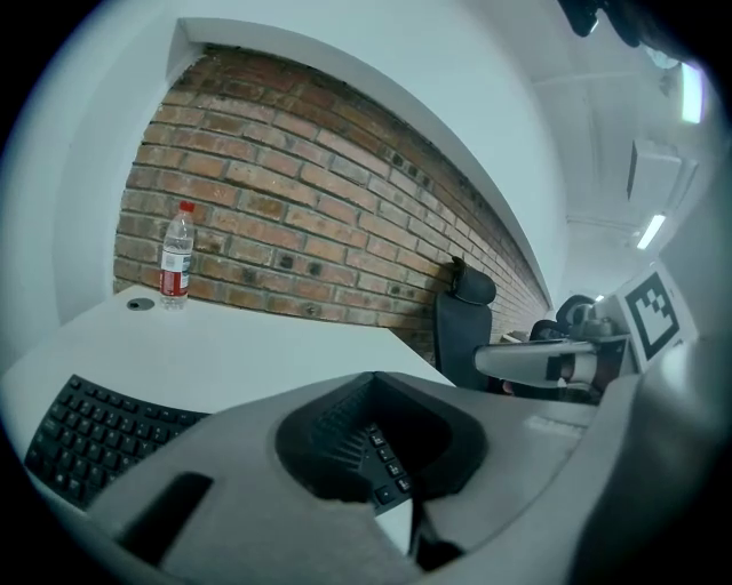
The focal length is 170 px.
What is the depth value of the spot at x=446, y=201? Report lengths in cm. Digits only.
61.6
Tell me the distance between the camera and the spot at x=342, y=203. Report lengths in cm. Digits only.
44.2
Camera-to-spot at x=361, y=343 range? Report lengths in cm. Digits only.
45.6
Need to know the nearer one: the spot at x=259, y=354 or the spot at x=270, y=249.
spot at x=259, y=354
